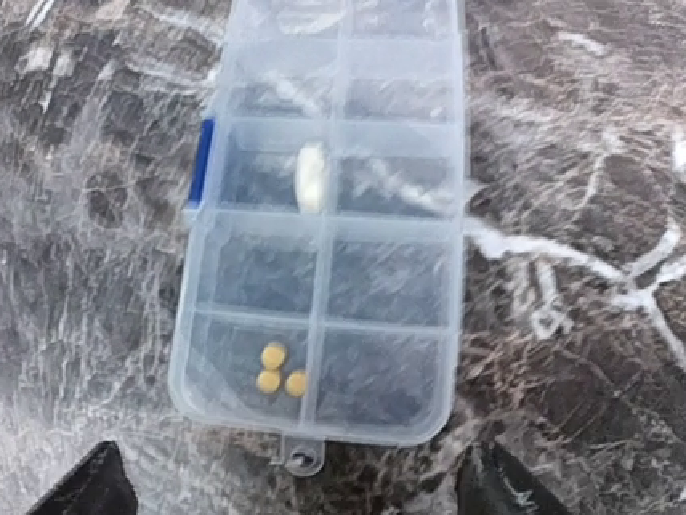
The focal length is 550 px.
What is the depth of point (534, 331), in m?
0.13
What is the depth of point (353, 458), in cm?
12.8
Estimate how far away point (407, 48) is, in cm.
16.3
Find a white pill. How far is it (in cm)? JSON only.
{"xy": [308, 177], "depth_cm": 15.4}
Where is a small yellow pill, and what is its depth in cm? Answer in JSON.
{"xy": [273, 356], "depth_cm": 14.0}
